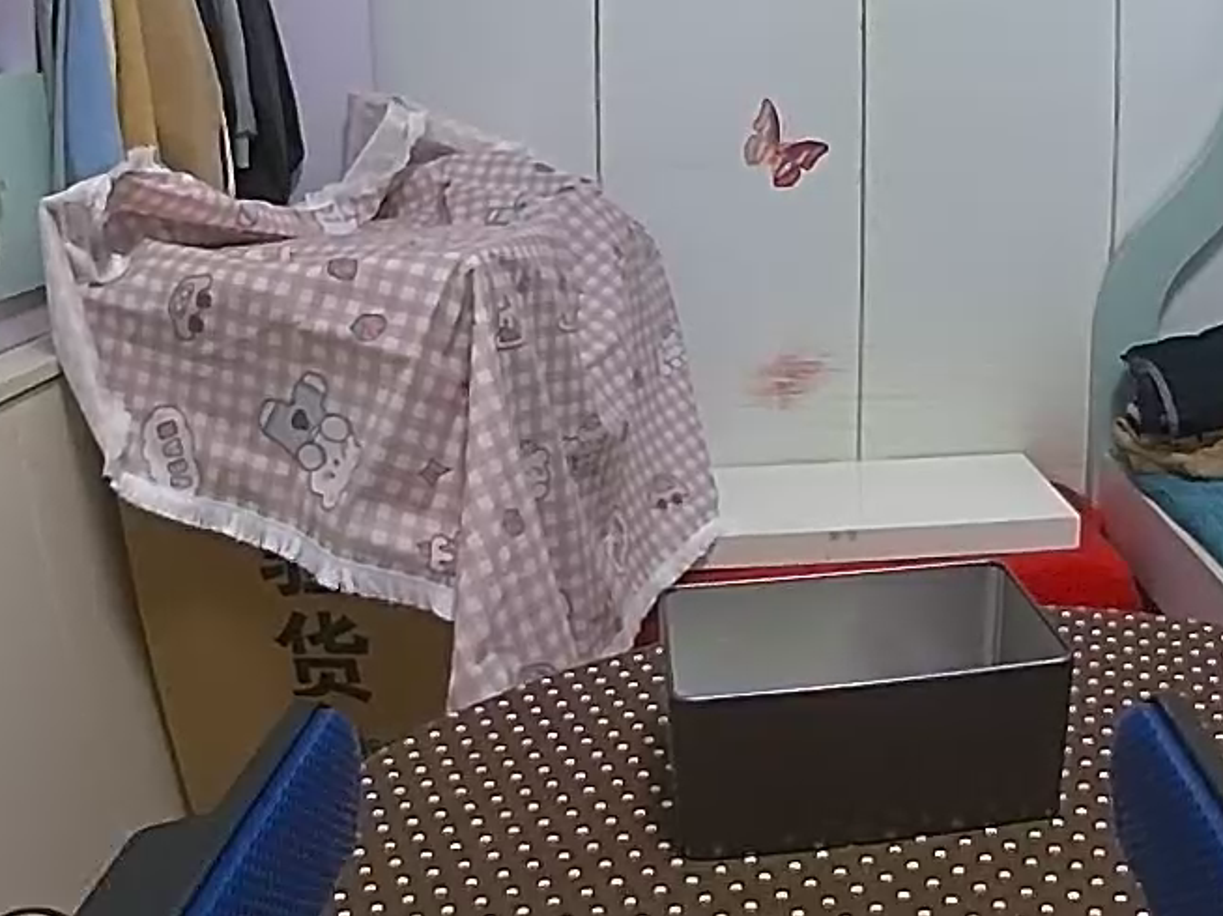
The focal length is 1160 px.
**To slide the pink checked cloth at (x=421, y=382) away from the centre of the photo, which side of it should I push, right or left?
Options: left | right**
right

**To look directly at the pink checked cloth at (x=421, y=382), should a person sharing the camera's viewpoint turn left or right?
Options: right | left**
left

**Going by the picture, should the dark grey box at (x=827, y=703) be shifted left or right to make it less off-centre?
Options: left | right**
left

